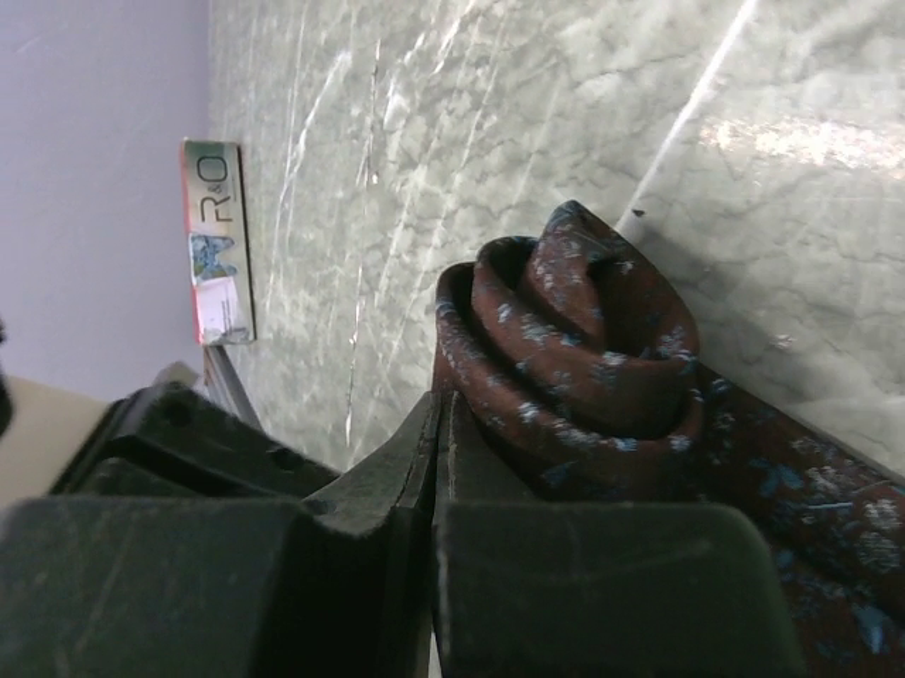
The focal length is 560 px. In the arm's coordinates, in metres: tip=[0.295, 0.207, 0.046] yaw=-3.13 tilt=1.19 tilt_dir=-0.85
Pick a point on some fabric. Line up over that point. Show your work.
Fabric: pixel (570, 346)
Going straight down, the gripper lands at: (545, 392)
Offset right in the picture ~ 0.049 m
Offset up in the picture ~ 0.020 m
Picture right, in the arm's axes = (cos(yaw), sin(yaw)) = (cos(-3.13), sin(-3.13)) = (-1.000, -0.012)
Picture up, in the arm's axes = (-sin(yaw), cos(yaw)) = (0.012, -1.000)
Move = offset right * picture right + offset up * picture up = 0.049 * (-1.000, -0.012) + 0.020 * (0.012, -1.000) = (-0.049, -0.021) m
Target = tip + move = (0.295, 0.207) + (-0.049, -0.021) = (0.246, 0.186) m
Length of the move = sqrt((-0.049)**2 + (-0.021)**2) = 0.053 m
Already lined up (within 0.02 m)? 0.053 >= 0.02, so no
